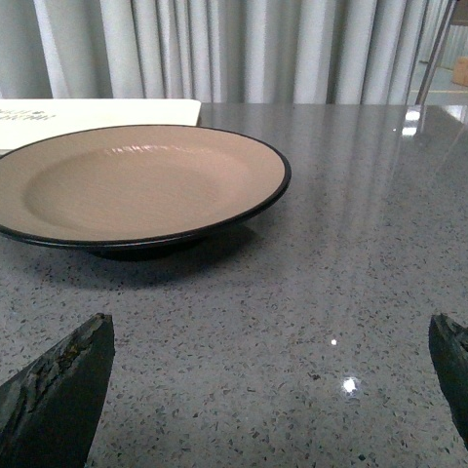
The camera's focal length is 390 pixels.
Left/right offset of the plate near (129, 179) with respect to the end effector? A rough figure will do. 97mm to the left
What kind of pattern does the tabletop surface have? fine grey speckles
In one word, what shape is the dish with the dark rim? Round
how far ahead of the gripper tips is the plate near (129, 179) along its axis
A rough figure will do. Around 241mm
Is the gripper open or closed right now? The gripper is open.
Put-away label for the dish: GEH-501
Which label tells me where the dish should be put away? GEH-501
